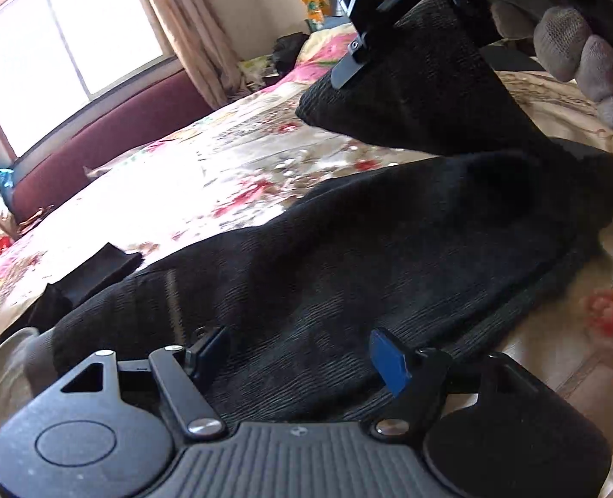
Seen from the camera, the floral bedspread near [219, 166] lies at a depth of 56 centimeters.
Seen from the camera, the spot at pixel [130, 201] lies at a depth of 61 centimeters.
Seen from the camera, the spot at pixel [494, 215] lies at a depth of 20 centimeters.
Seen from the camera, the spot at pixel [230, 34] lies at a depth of 190 centimeters.
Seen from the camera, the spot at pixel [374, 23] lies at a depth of 13 centimeters.
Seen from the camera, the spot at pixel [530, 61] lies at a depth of 54 centimeters.
